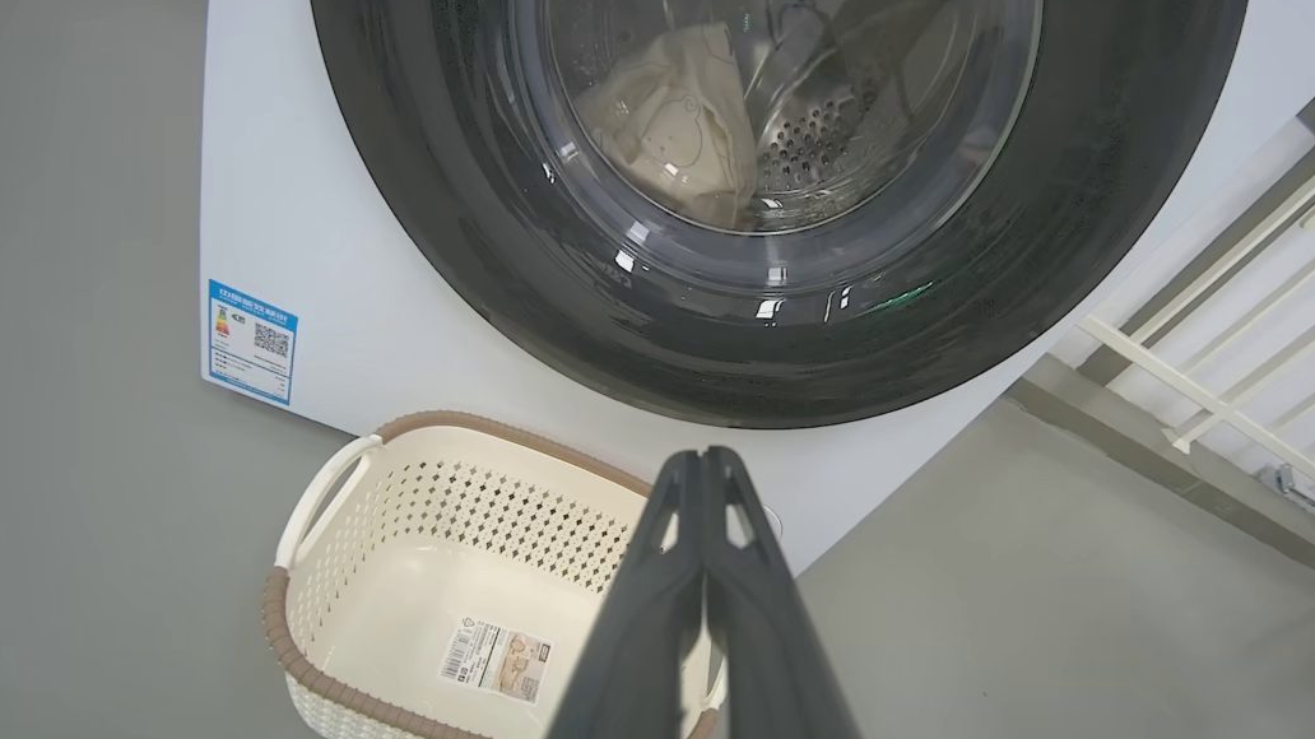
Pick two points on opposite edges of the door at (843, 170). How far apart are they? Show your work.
Actual size ≈ 44.4 cm
Edge pixels: (368, 170), (1183, 170)
Size in the image = 1183 − 368 = 815 px
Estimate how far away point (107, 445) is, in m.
0.438
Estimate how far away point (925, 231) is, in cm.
38.6
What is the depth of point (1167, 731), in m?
0.832
